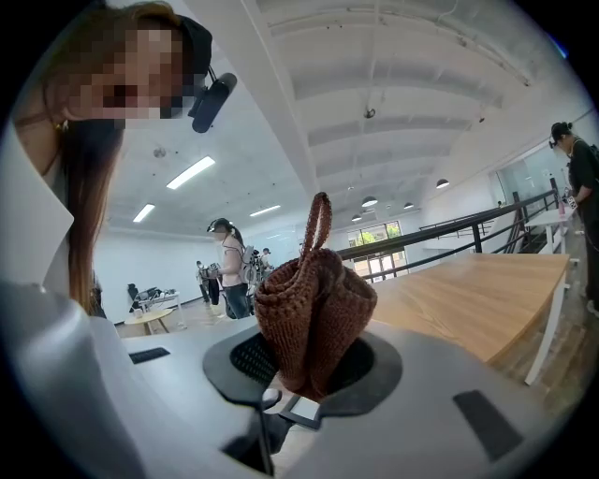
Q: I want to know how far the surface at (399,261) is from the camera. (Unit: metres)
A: 8.28
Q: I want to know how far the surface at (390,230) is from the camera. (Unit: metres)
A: 7.78
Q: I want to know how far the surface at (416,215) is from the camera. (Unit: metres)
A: 7.58
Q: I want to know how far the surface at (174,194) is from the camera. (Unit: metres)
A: 3.79
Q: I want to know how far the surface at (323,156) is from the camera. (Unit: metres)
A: 4.11
